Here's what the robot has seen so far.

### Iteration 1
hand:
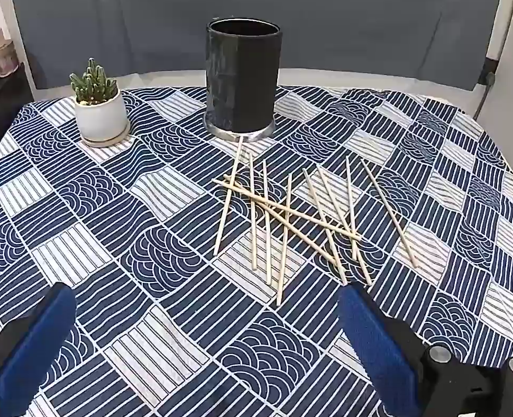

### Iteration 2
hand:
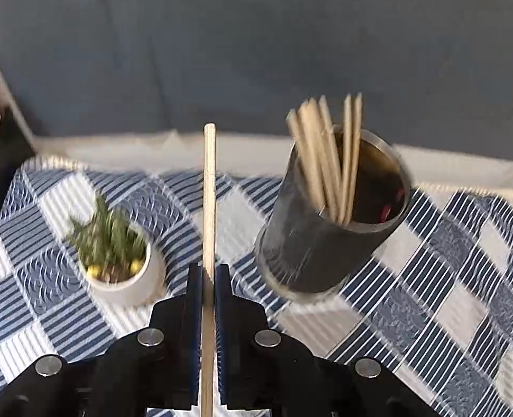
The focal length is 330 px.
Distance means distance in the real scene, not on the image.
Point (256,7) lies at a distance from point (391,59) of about 17.1 cm.
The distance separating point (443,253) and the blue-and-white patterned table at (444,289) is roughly 5.3 cm.
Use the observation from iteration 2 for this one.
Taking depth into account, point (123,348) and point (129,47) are 33.7 cm apart.
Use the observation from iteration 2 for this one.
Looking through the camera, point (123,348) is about 7.1 cm away.
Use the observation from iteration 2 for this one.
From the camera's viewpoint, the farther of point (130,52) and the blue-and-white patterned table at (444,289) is the blue-and-white patterned table at (444,289).
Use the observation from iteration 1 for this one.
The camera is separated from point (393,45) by 64.5 cm.
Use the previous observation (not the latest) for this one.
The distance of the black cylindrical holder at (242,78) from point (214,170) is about 13.0 cm.
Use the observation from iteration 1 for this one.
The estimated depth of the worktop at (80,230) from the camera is 33.5 cm.
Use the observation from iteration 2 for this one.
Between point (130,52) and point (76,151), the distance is 21.1 cm.
